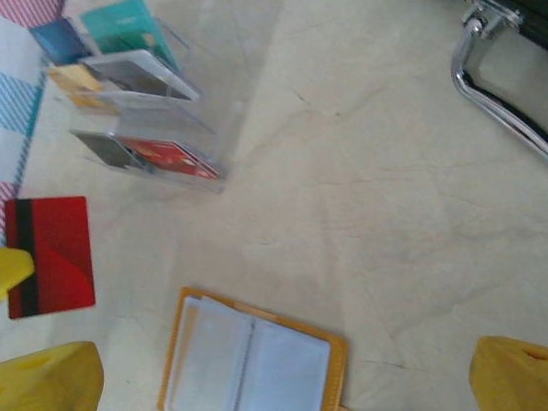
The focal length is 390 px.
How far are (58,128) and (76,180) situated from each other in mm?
119

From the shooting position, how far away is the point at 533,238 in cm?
19.3

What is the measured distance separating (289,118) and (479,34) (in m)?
0.14

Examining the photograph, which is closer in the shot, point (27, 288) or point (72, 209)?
point (27, 288)

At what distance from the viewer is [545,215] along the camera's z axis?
0.19 metres

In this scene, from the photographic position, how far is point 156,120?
328mm

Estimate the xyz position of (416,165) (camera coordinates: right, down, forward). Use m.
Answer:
(0.087, -0.024, 0.237)

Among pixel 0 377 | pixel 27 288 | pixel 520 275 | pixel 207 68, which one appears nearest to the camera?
pixel 0 377

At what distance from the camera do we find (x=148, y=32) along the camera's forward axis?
0.894ft

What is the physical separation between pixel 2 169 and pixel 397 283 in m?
0.70

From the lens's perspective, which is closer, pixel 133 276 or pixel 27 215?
pixel 27 215

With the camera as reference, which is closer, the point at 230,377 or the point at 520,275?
the point at 520,275

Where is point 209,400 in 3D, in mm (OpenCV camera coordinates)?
(-49, 147, 292)

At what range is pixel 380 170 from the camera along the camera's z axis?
25.1cm

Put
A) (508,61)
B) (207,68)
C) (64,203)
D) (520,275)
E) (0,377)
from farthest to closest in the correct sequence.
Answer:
1. (207,68)
2. (64,203)
3. (508,61)
4. (520,275)
5. (0,377)

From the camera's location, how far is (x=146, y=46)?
0.28 metres

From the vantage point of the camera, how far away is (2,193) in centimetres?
66.7

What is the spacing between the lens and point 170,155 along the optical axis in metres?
0.33

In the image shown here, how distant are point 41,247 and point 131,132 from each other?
0.13 meters

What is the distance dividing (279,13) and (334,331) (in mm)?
261

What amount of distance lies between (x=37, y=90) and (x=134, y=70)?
0.52 metres

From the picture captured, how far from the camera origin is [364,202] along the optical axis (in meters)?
0.25

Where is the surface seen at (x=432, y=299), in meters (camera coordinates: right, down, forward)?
(0.089, 0.053, 0.217)
